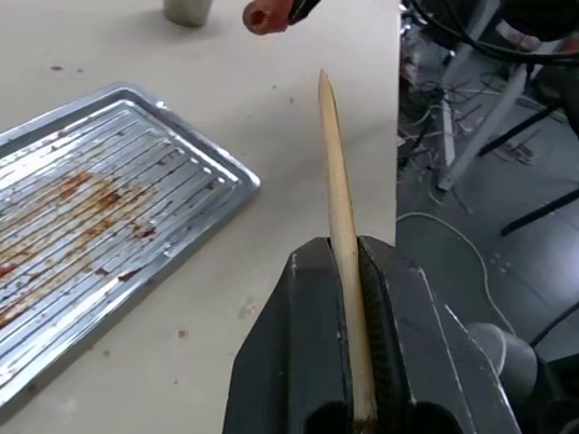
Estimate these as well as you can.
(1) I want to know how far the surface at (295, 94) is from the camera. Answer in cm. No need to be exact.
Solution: The depth is 45 centimeters.
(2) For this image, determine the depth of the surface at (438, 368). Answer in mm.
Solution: 62 millimeters, roughly.
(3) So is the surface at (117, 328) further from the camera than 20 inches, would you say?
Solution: no
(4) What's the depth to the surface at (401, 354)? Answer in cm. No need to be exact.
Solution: It's 6 centimeters away.
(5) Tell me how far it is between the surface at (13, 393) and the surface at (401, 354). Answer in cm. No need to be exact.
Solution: The distance is about 21 centimeters.
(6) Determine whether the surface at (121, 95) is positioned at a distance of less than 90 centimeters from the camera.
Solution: yes
